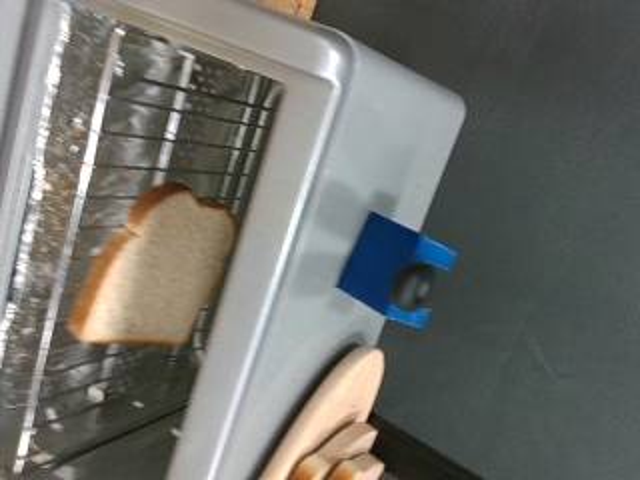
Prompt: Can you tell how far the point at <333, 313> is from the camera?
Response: About 36.9 centimetres

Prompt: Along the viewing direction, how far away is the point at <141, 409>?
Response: About 47.5 centimetres

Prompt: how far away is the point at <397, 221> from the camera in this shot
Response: About 39.9 centimetres

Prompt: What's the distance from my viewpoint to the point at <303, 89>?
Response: About 27.5 centimetres

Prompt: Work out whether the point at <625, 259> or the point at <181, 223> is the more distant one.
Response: The point at <625, 259>

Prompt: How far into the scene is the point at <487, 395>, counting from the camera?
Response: About 58.0 centimetres

